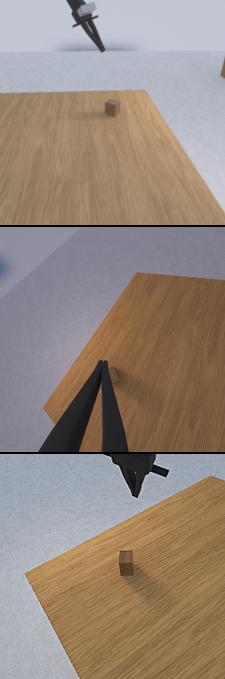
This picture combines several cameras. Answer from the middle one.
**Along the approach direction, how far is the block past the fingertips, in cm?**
Roughly 17.4 cm

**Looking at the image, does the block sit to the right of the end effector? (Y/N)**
Y

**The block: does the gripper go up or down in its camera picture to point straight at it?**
Down

